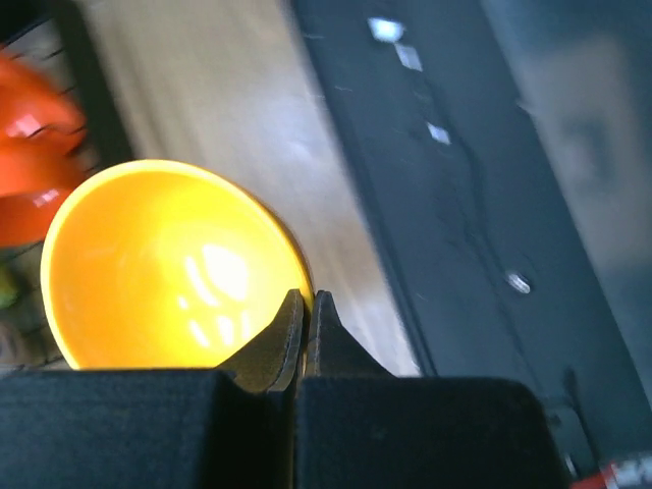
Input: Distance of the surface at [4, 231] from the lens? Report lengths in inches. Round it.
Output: about 13 in
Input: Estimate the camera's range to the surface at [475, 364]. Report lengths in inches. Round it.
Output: about 11 in
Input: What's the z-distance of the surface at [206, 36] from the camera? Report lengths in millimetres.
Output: about 322 mm
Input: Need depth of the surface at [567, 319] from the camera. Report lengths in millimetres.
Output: about 266 mm
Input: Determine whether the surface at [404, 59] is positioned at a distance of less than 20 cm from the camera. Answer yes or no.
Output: no
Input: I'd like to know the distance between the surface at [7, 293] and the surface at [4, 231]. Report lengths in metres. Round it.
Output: about 0.06 m
